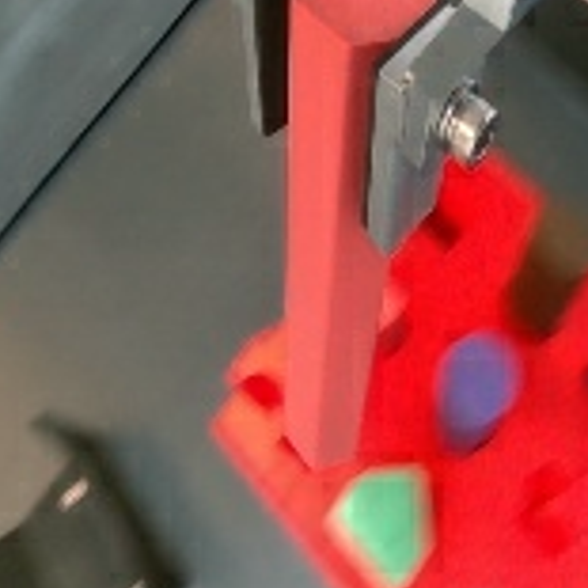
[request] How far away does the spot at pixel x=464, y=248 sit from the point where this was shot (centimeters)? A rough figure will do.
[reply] It's 39 centimeters away.
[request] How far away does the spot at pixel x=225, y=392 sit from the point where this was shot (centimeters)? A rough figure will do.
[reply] It's 46 centimeters away.
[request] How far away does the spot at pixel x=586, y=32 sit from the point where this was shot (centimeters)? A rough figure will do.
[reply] It's 42 centimeters away.
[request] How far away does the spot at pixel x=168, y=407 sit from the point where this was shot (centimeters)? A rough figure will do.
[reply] It's 47 centimeters away.
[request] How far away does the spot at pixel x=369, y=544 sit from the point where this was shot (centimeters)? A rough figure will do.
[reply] It's 27 centimeters away.
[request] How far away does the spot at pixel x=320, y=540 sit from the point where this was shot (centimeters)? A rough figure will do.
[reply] It's 37 centimeters away.
